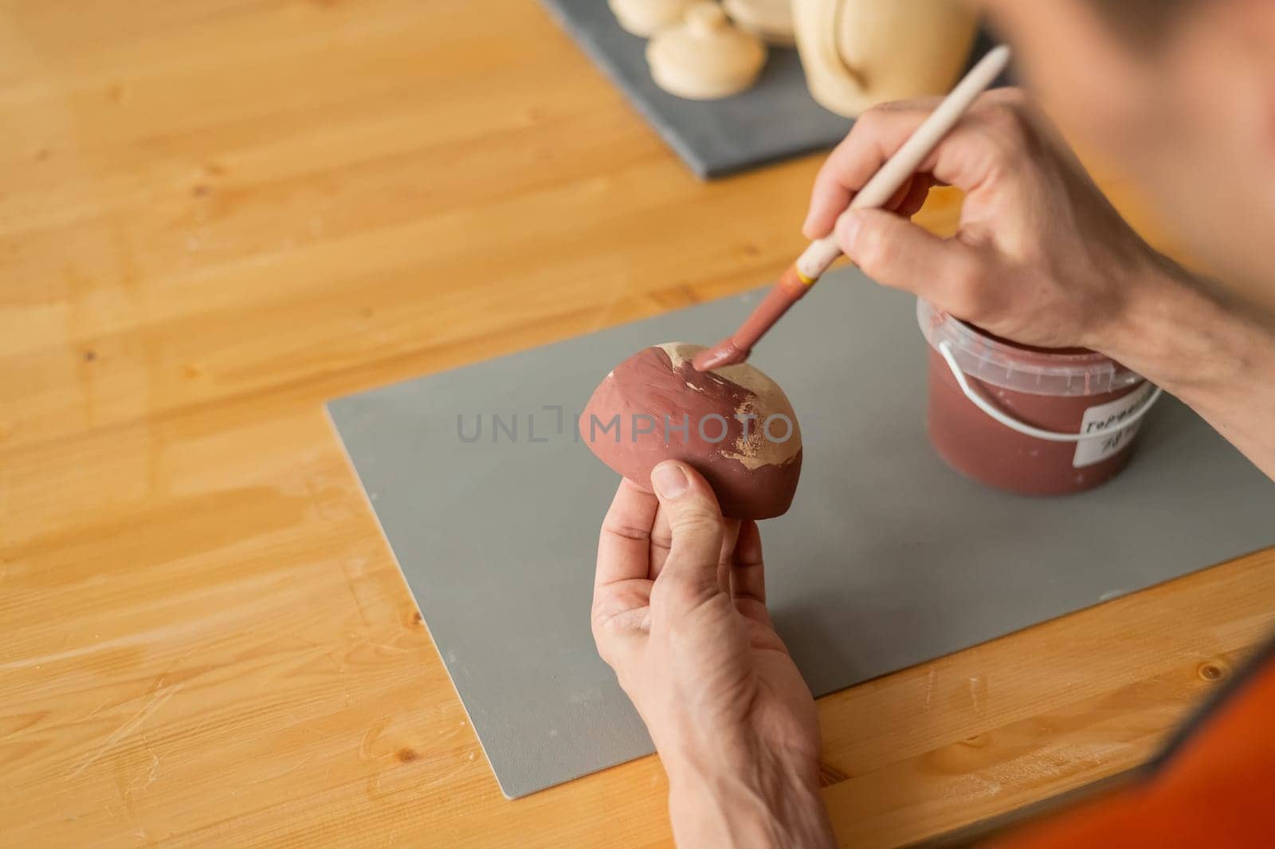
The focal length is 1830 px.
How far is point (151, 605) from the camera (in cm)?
76.2
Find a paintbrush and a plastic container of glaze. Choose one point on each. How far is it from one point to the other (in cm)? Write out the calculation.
Paintbrush: pixel (862, 200), depth ~ 70.5 cm
Plastic container of glaze: pixel (1029, 410), depth ~ 77.0 cm
Gap in the image plane ~ 11.2 cm
Depth gap = 77.0 - 70.5 = 6.5 cm
Total distance = sqrt(gap in the image plane**2 + depth gap**2) = sqrt(11.2**2 + 6.5**2) = 12.9 cm
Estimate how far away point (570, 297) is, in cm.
92.0
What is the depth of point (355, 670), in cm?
73.8
